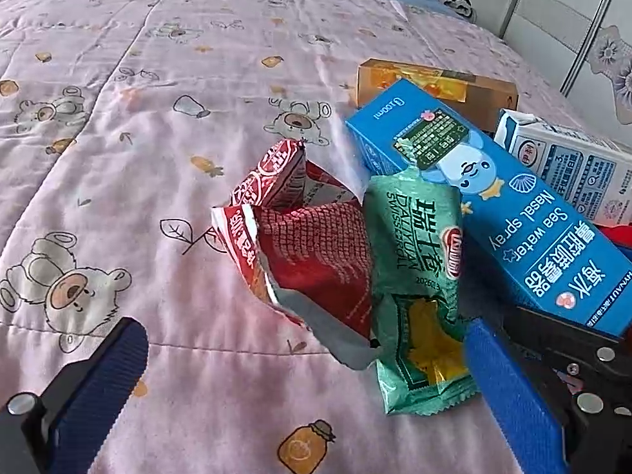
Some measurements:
the white wardrobe seen at 617,2 to the blue box seen at 556,266 dist:
1877 mm
the red snack bag seen at 291,228 - width:
63 mm
less depth (the white wardrobe seen at 617,2 vs the red snack bag seen at 291,228):
the red snack bag
the blue box seen at 556,266 camera range:
139 mm
